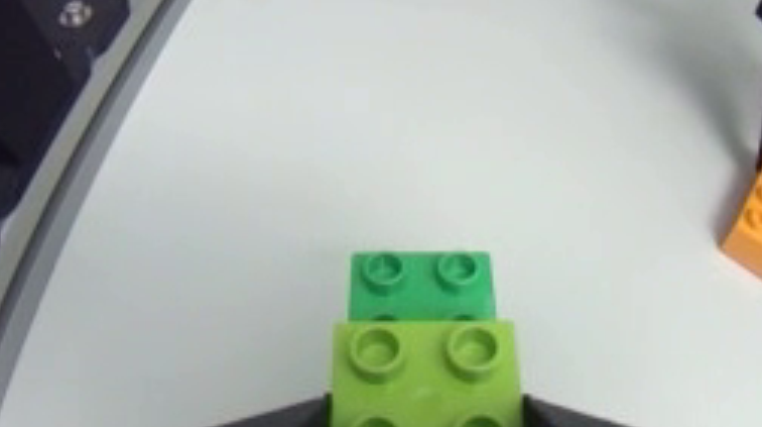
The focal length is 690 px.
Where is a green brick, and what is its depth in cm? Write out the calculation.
Pixel: (415, 286)
Opposite edges: (352, 286), (491, 286)
Apparent size = 491 - 352 = 139 px
Physical size ≈ 3.0 cm
Depth = focal length × physical size / apparent size = 690 × 3.0 / 139 = 14.9 cm
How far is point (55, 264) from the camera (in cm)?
22.7
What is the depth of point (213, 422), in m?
0.21
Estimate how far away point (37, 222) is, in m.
0.22
